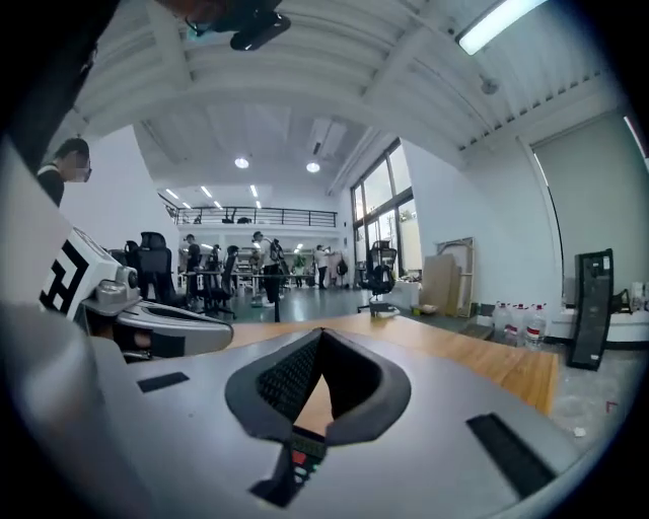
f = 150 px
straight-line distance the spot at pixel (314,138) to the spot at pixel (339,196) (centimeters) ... 253
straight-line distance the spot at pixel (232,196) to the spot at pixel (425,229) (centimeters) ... 618
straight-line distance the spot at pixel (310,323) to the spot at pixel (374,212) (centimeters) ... 409
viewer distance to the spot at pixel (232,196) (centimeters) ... 505
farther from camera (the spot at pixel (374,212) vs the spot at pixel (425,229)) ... spot at pixel (374,212)
